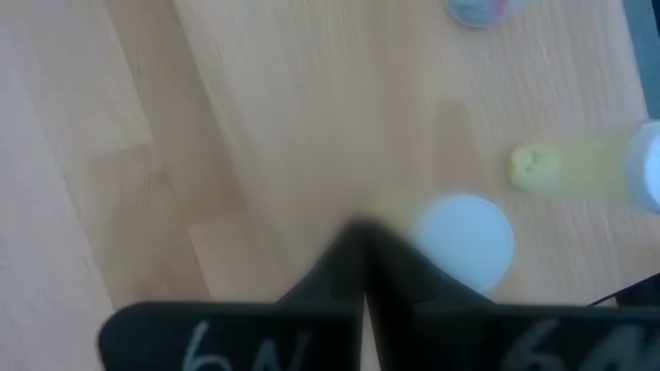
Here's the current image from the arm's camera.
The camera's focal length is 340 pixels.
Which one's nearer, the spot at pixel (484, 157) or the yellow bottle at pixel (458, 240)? The yellow bottle at pixel (458, 240) is nearer the lens.
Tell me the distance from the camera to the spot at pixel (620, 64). I'd say 15.9cm.
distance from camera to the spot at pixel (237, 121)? It's 13.5cm away.
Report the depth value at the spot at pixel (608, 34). Approximately 15.7cm.
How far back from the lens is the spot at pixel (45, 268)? Roughly 16.7cm.
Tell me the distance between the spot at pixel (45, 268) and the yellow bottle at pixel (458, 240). Around 19.6cm, point to point.
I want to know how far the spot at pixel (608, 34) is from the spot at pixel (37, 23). Approximately 27.6cm.
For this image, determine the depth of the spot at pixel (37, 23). It's roughly 16.2cm from the lens.
